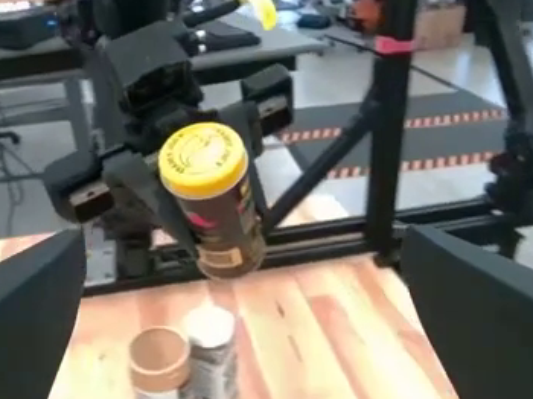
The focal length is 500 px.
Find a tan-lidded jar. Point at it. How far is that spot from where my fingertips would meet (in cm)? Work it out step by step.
Where the fingertips would meet: at (252, 249), depth ≈ 11.0 cm
Tan-lidded jar: at (160, 346), depth ≈ 46.4 cm
Ahead = object depth − fingertip depth = 46.4 − 11.0 = 35.4 cm
Right of the fingertips ≈ -5.3 cm
Down from the fingertips ≈ 15.3 cm
Distance = √(ahead² + right² + down²) = √(35.4² + (-5.3)² + 15.3²) = 38.9 cm
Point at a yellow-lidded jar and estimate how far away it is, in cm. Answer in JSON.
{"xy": [204, 157], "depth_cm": 26.9}
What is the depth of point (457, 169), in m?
2.429
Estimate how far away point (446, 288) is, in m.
0.092
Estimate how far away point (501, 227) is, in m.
0.789
